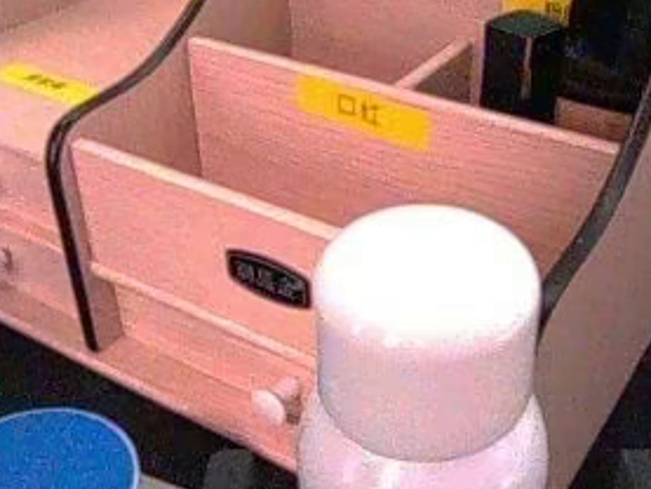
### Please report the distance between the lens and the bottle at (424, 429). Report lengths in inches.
The camera is 5.4 inches from the bottle at (424, 429).

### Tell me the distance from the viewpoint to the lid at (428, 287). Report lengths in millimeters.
Somewhere near 136 millimeters.

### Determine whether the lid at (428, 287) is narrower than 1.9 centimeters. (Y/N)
N

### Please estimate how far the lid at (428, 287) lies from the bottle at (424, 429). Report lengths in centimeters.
Close to 2.1 centimeters.

